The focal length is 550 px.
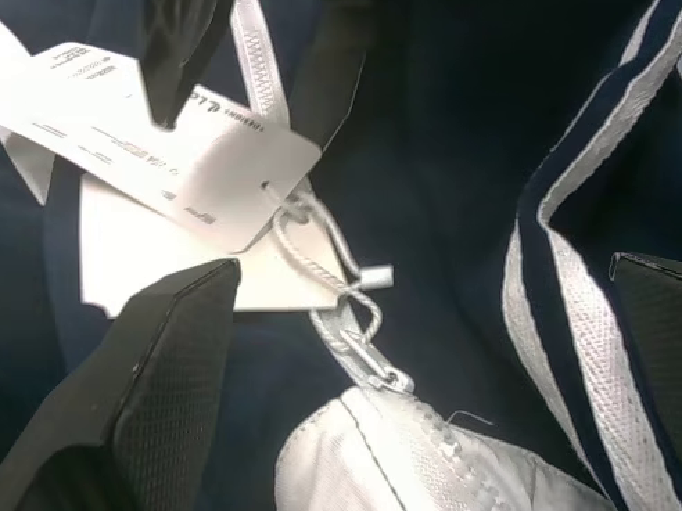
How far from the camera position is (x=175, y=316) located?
7.3cm

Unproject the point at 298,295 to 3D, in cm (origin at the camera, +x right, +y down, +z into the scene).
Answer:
(-1.2, 1.2, 16.3)

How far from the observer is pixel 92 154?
179mm

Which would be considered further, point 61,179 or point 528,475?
point 61,179

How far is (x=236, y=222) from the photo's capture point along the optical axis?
0.17 meters

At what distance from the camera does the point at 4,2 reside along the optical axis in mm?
226

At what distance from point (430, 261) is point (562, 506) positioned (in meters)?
0.07

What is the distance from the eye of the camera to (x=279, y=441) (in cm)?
13.5

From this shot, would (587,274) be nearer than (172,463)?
No

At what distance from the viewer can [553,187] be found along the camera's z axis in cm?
13.6

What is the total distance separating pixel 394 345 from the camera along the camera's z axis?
15.5 cm

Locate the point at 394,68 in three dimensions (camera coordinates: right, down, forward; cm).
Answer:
(1.9, -6.7, 19.2)

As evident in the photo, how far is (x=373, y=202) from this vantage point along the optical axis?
0.585ft

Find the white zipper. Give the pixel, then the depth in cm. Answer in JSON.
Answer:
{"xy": [386, 377], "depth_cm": 13.2}

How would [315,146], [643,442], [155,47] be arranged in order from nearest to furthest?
[643,442] → [155,47] → [315,146]

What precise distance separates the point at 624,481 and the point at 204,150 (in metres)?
0.15

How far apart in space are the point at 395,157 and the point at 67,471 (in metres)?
0.15
